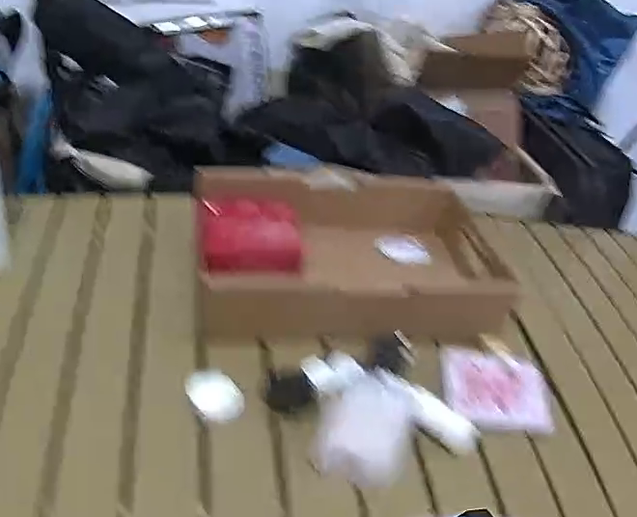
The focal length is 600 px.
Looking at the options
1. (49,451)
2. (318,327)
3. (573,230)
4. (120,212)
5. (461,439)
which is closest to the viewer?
(49,451)

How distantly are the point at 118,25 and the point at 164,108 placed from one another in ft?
0.64

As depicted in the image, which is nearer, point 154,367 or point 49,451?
point 49,451

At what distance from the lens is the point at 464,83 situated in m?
0.91

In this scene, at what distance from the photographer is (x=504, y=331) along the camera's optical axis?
57.5 centimetres

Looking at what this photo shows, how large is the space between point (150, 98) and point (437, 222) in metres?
0.44

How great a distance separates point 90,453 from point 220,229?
27.9 cm

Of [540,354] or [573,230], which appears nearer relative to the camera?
[540,354]

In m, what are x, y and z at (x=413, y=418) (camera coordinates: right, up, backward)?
(0.080, -0.126, -0.467)

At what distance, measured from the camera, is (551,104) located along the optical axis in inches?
45.15

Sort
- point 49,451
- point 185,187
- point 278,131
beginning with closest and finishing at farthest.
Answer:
point 49,451 < point 185,187 < point 278,131

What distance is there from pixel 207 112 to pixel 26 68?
474 millimetres

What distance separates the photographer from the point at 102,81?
885mm

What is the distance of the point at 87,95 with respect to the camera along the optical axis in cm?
79.5

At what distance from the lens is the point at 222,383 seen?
18.17 inches

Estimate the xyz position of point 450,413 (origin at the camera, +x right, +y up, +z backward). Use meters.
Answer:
(0.110, -0.120, -0.463)

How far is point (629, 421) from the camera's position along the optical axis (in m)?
0.53

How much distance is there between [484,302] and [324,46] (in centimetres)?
63.6

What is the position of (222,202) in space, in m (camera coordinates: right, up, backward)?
(-0.105, 0.063, -0.651)

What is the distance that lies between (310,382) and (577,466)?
25.4cm

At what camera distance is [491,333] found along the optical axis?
573 mm

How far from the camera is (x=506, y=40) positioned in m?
0.97

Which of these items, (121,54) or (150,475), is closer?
(150,475)
